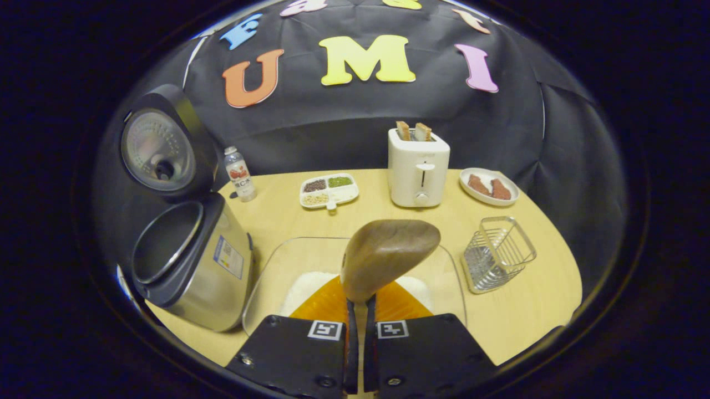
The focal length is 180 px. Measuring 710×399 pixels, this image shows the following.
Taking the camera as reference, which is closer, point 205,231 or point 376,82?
point 205,231

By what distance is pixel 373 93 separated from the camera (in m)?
0.535

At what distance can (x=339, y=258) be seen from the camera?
1.000ft

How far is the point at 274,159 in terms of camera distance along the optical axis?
0.679m

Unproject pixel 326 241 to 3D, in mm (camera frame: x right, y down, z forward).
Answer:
(-61, 86, 345)

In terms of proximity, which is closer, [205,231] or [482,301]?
[205,231]

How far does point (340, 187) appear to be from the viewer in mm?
497

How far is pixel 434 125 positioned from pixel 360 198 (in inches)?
17.77

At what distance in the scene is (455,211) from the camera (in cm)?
38.3

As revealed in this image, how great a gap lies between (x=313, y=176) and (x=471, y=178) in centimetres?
52.5

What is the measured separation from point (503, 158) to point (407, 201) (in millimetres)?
672

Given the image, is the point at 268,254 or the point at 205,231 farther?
the point at 268,254

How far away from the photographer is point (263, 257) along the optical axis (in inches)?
12.29

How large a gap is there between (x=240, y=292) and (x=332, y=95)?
0.699 meters

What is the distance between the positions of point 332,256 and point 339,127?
0.525 meters

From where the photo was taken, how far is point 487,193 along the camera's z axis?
1.326 ft

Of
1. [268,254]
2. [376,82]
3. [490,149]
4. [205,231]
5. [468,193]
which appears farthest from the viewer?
[490,149]

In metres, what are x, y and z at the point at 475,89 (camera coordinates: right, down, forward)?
(0.484, -0.532, 0.457)

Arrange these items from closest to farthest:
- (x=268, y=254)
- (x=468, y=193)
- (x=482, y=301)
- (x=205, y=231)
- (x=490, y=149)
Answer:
(x=205, y=231) < (x=482, y=301) < (x=268, y=254) < (x=468, y=193) < (x=490, y=149)

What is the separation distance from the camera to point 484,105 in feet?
1.607

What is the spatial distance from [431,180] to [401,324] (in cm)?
34.3

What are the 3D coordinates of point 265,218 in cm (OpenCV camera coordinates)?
(-23.7, 4.5, 42.0)

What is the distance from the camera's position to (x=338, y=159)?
26.84 inches
